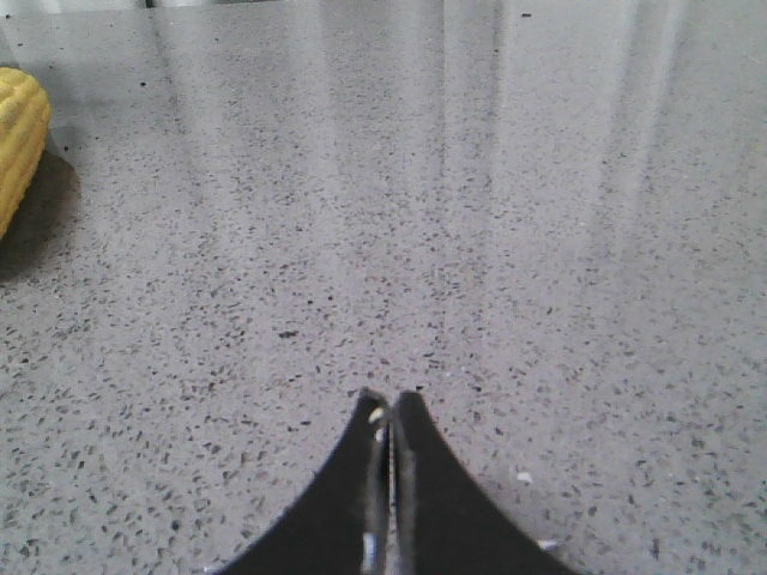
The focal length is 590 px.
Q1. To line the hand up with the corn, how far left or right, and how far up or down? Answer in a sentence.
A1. Translate 169 millimeters left and 47 millimeters up.

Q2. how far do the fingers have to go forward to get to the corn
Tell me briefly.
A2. Around 194 millimeters forward.

